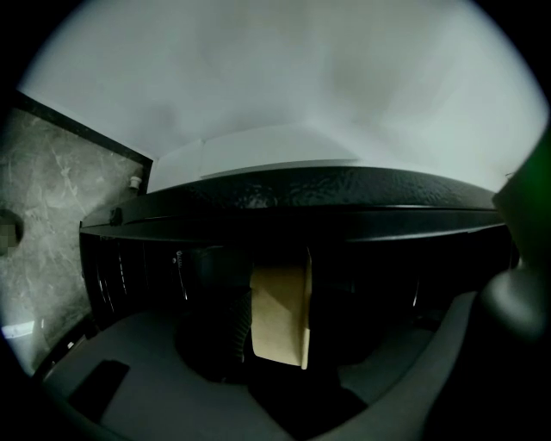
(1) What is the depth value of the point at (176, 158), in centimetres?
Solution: 41.1
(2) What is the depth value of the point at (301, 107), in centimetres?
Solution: 30.7
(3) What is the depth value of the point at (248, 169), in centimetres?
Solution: 38.8
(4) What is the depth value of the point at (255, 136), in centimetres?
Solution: 38.2
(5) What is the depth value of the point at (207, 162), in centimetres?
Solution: 39.7
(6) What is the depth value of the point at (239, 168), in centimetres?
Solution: 38.2
